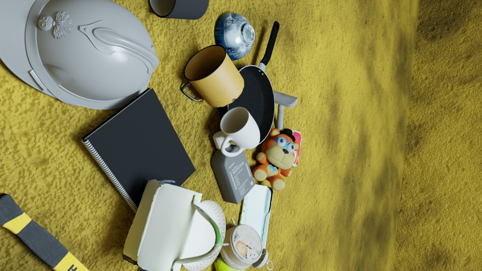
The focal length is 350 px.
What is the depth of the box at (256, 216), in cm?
94.6
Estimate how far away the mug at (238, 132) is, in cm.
77.7
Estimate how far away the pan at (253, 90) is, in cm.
90.1
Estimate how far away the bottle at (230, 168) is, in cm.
83.4
